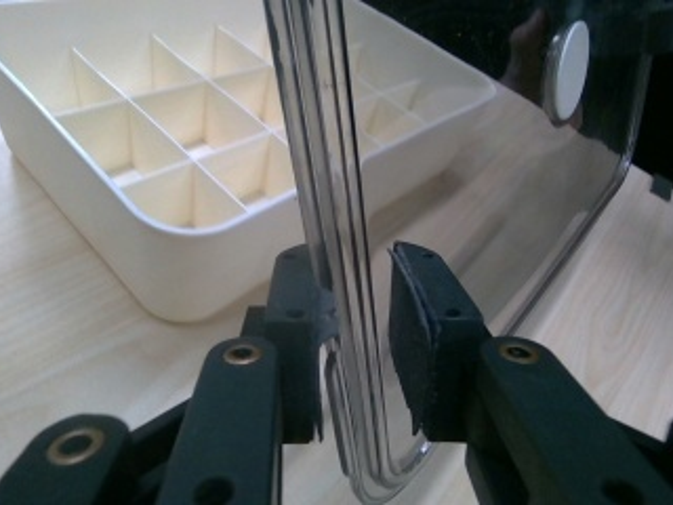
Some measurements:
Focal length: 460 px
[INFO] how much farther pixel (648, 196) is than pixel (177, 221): 8.6 inches
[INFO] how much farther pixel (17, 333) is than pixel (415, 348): 4.4 inches
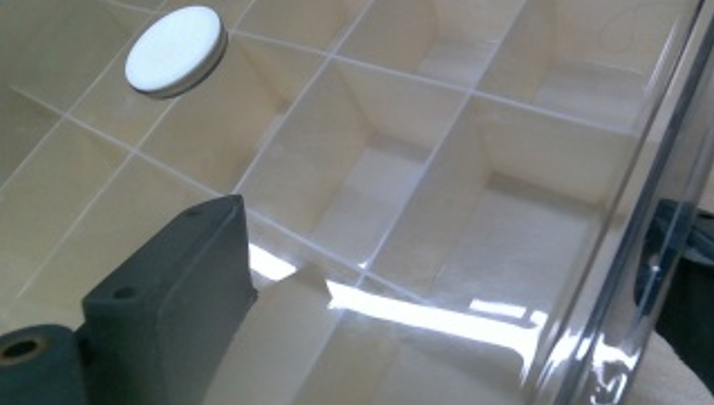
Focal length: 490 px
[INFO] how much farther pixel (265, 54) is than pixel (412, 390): 1.7 inches
